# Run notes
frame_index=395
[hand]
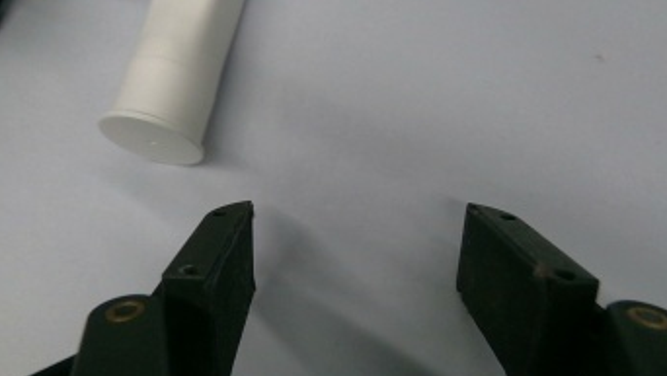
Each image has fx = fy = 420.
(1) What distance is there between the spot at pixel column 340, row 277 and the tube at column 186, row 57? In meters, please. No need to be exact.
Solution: approx. 0.07m
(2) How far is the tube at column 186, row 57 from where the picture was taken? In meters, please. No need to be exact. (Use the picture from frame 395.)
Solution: approx. 0.11m
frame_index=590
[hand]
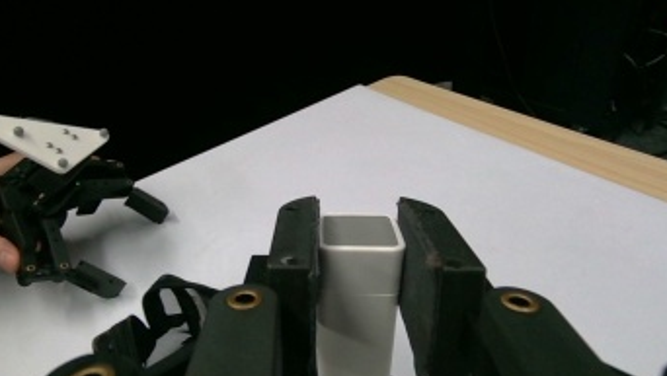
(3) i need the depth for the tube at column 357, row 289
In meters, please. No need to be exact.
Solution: approx. 0.09m
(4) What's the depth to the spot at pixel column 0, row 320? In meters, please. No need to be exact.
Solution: approx. 0.33m
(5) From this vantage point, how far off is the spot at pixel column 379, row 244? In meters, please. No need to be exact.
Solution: approx. 0.10m
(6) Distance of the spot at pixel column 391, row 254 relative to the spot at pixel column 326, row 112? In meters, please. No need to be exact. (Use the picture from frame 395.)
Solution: approx. 0.05m
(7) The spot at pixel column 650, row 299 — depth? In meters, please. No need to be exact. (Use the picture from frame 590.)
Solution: approx. 0.28m
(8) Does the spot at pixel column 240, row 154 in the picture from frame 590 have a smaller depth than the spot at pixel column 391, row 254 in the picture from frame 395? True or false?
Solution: false
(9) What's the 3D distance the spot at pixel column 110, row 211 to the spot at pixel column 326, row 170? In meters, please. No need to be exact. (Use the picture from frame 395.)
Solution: approx. 0.06m
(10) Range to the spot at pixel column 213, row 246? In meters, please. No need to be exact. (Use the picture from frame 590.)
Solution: approx. 0.38m
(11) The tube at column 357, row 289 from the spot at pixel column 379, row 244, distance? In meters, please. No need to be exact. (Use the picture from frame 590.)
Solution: approx. 0.01m
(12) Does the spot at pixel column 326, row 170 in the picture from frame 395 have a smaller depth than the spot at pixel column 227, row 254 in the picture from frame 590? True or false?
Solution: true
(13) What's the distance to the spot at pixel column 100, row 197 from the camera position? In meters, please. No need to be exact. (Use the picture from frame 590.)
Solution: approx. 0.37m
